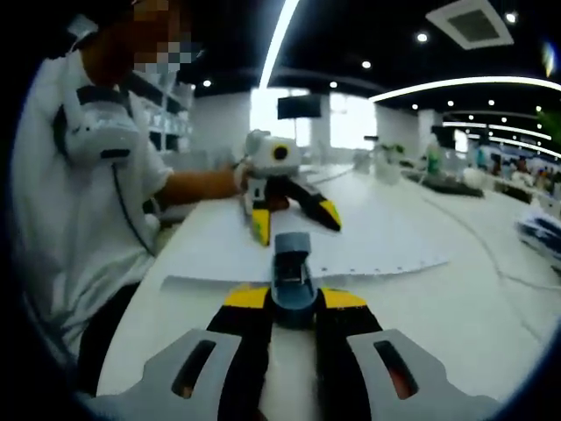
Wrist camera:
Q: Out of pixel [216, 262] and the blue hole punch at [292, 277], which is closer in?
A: The blue hole punch at [292, 277].
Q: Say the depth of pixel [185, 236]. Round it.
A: Approximately 23 cm.
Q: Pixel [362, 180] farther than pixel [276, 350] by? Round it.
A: Approximately 55 cm.
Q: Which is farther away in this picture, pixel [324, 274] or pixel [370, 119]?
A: Pixel [370, 119].
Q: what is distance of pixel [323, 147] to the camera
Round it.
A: Approximately 476 cm.
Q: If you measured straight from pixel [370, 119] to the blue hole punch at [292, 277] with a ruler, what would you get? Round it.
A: Approximately 578 cm.
